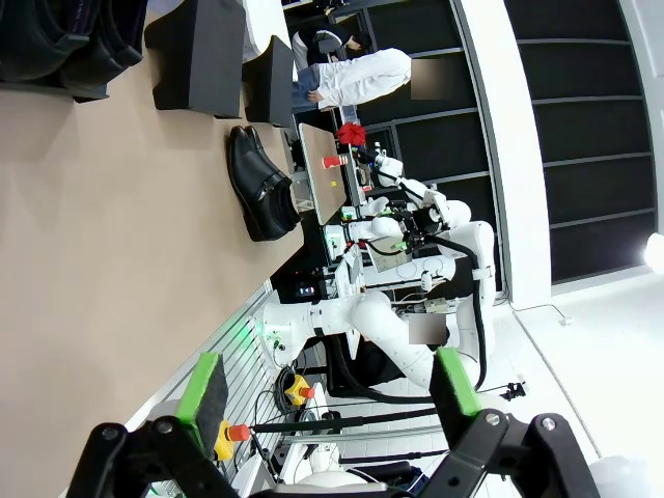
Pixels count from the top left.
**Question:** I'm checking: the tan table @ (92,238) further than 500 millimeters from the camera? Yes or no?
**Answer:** No.

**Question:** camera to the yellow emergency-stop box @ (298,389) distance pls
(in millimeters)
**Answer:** 1176

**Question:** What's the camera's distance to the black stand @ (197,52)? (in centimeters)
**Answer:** 52.3

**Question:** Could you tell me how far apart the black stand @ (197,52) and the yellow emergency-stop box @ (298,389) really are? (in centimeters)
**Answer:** 101.4

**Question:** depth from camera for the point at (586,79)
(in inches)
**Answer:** 122.8

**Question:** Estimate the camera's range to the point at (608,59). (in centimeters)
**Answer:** 296.0

